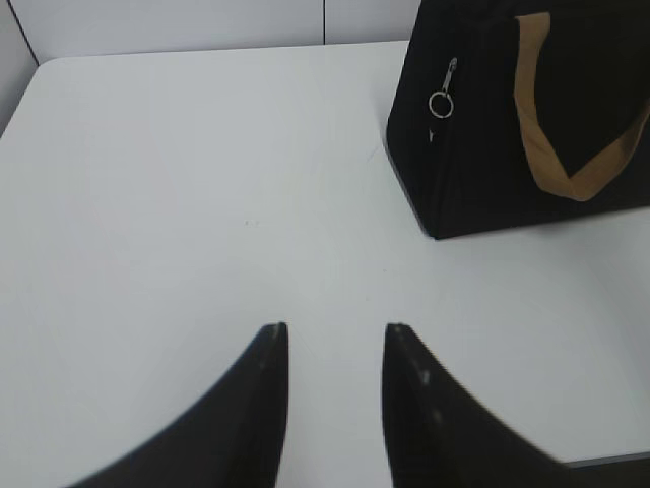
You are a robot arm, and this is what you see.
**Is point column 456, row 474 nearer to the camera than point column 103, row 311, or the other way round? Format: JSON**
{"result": "point column 456, row 474"}

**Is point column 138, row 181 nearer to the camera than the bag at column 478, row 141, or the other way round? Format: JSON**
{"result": "bag at column 478, row 141"}

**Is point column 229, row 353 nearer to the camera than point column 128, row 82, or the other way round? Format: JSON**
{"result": "point column 229, row 353"}

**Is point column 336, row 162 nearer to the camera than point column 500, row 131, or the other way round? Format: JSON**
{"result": "point column 500, row 131"}

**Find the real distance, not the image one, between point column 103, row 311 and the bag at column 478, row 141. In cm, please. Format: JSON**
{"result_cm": 32.4}

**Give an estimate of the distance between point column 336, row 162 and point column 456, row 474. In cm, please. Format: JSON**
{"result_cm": 47.8}

